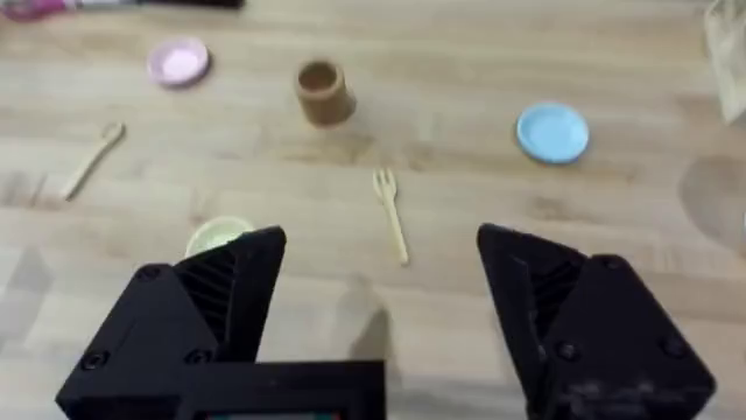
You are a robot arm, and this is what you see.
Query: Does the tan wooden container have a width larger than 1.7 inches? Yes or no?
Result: yes
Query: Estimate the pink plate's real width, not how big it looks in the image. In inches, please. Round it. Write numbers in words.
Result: three inches
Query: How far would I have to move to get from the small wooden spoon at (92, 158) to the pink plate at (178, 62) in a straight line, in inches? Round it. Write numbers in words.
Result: six inches
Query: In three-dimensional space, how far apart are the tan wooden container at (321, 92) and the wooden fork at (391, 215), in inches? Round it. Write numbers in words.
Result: six inches
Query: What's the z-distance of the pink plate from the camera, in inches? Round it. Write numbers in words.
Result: twenty-two inches
